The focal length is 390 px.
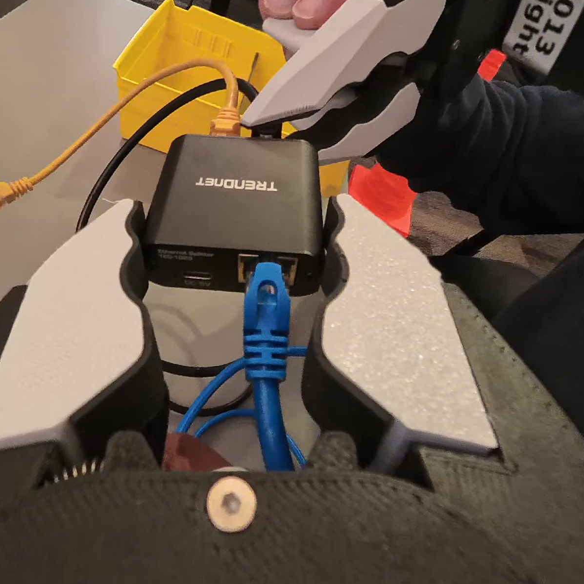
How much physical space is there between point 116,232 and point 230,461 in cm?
28.5

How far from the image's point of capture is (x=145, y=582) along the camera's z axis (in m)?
0.047

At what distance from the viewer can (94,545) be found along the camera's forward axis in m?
0.048

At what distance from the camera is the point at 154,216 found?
106 millimetres

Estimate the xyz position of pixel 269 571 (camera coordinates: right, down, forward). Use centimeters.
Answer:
(-0.3, 3.0, 4.9)

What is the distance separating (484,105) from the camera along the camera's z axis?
12.98 inches

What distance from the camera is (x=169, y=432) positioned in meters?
0.328

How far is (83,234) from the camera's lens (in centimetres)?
9.6

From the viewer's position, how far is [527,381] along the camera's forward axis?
0.256 feet

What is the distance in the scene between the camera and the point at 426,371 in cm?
7.7

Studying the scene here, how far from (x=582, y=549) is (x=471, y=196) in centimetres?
39.6

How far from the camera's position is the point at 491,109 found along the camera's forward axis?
0.341 metres

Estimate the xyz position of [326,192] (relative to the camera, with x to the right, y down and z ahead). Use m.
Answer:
(0.040, -0.132, 0.495)

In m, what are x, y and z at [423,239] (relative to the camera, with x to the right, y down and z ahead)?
(0.537, -0.252, 1.759)
